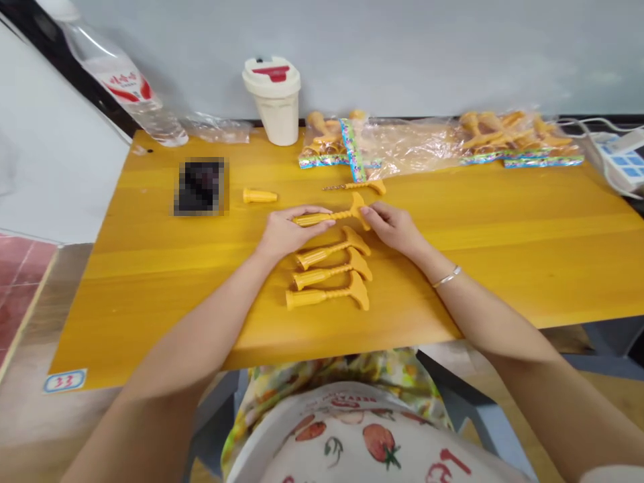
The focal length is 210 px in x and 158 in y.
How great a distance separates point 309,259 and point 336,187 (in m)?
0.196

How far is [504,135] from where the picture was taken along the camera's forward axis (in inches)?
16.08

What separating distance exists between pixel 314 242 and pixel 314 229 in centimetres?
7.3

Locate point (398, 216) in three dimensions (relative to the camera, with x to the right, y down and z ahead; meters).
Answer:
(0.105, -0.046, 0.286)

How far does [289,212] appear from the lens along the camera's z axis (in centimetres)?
29.3

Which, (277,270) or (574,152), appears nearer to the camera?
(277,270)

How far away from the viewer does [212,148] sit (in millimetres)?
447

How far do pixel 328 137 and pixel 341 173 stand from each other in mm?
88

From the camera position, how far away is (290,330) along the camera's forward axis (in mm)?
306

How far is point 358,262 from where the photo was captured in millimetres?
331

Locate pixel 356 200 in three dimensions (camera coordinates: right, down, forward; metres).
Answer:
(0.050, -0.079, 0.303)

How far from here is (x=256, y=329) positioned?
304 millimetres

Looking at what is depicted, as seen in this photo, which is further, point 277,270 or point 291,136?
point 291,136

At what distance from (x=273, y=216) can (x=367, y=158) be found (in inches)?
10.47

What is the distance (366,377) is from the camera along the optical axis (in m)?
0.414

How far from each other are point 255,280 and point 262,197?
0.189 meters

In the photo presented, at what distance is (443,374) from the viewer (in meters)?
0.485

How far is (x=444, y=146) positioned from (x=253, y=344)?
54.5 cm

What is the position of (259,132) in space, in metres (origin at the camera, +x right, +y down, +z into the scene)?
(-0.135, -0.310, 0.458)

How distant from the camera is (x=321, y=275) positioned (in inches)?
12.19
